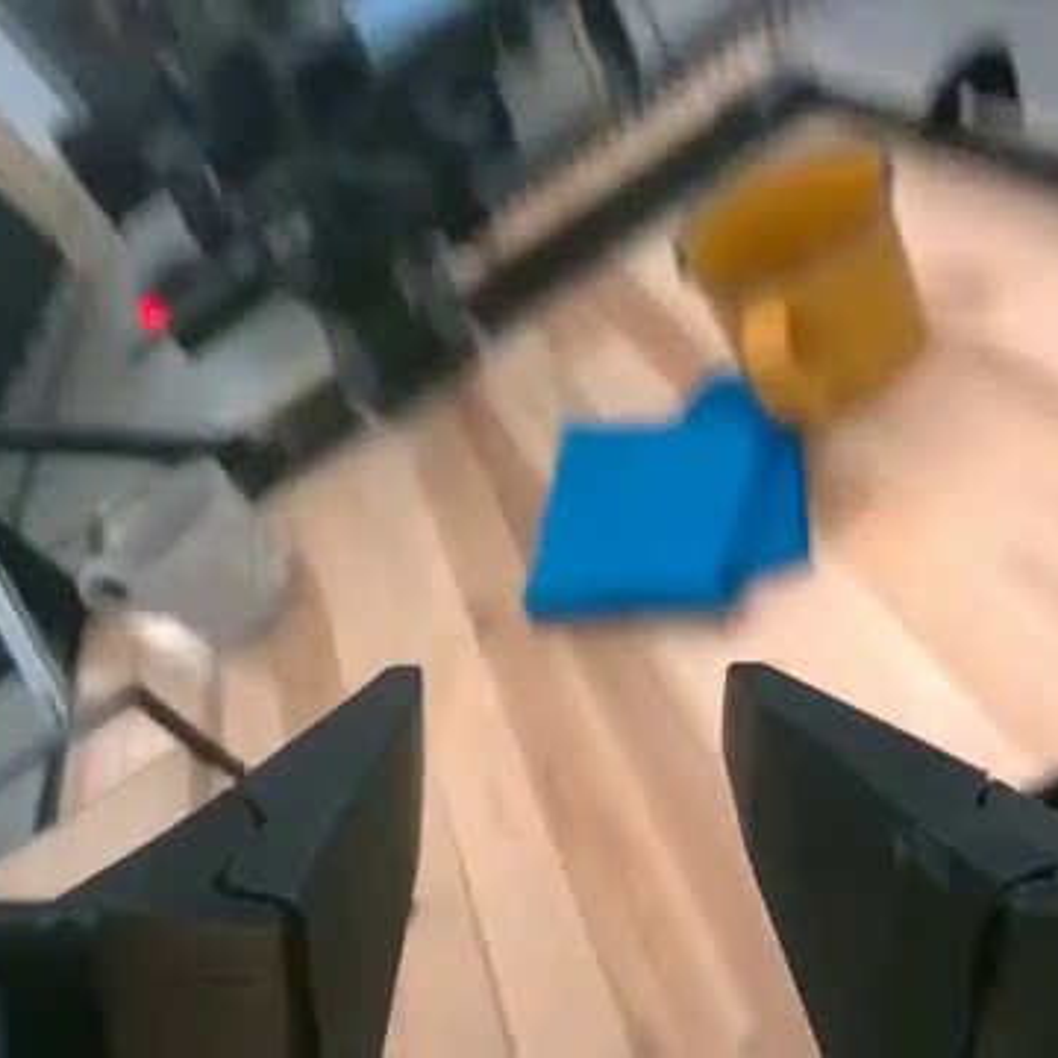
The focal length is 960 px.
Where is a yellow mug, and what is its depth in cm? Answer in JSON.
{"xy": [794, 210], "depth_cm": 51.9}
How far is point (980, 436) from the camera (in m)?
0.448
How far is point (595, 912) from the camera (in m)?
0.392
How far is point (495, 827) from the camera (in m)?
0.447
